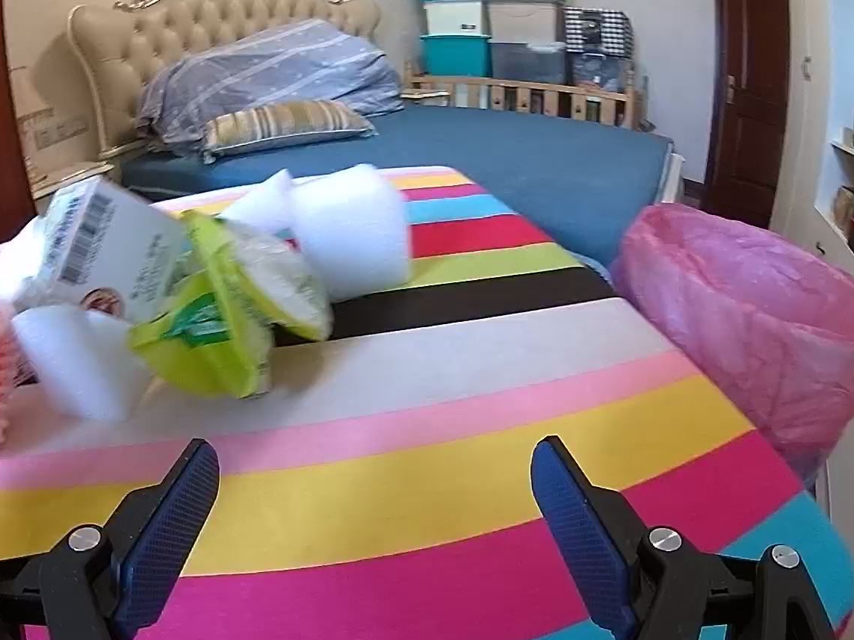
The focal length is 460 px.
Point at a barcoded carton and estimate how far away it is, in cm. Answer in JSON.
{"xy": [112, 252], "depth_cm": 17.0}
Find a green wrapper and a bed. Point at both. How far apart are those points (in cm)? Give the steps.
Green wrapper: at (230, 317), depth ~ 17.9 cm
Bed: at (483, 160), depth ~ 111.3 cm
Gap in the image plane ~ 53.5 cm
Depth gap = 111.3 - 17.9 = 93.4 cm
Straight-line distance = sqrt(gap in the image plane**2 + depth gap**2) = sqrt(53.5**2 + 93.4**2) = 107.6 cm
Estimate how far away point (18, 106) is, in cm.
123.1
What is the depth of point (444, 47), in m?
3.116
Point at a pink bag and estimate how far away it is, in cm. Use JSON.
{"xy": [769, 325], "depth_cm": 18.7}
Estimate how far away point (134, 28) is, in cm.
157.1
